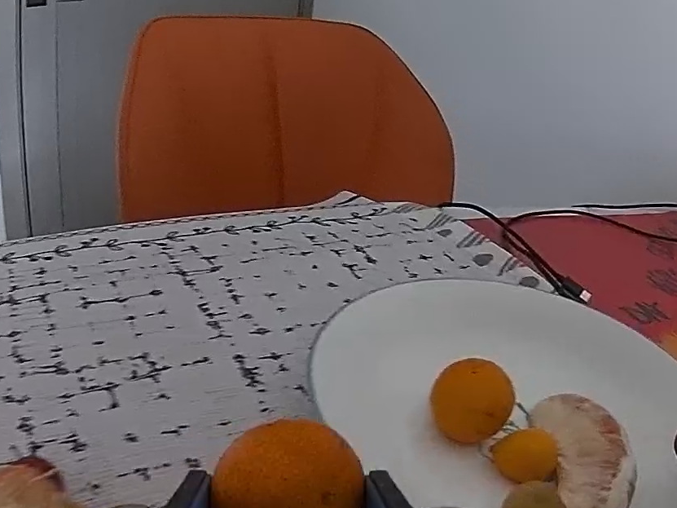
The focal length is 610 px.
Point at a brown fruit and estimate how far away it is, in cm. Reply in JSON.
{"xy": [290, 482], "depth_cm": 12.3}
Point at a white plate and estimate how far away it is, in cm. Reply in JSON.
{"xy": [380, 353], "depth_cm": 28.9}
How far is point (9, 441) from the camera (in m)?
0.24
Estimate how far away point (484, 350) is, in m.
0.32
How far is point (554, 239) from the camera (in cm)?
53.7
